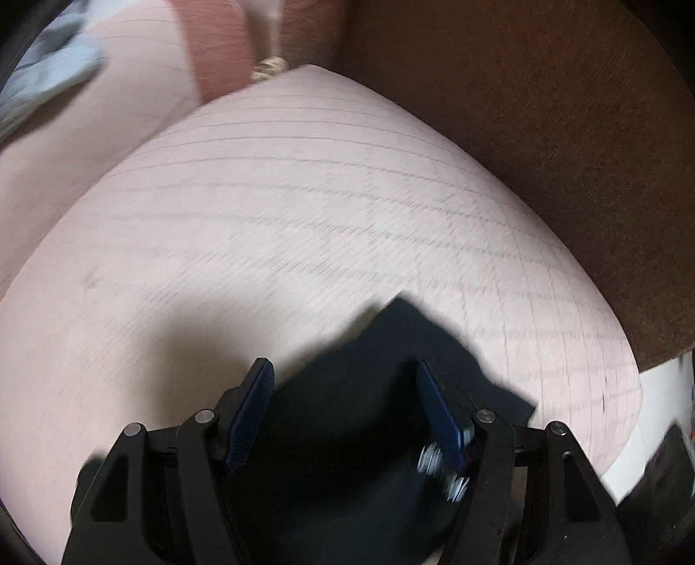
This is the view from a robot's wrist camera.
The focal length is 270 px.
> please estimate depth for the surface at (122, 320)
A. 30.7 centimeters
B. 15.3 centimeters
B.
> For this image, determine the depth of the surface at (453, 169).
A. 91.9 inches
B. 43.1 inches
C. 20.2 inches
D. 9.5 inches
D.
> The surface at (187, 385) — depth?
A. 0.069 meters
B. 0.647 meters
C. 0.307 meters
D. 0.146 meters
D.
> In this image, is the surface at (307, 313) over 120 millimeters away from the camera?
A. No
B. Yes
B.
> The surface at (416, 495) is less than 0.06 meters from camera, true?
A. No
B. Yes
A.
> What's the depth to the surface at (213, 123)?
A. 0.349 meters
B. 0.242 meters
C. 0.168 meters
B.
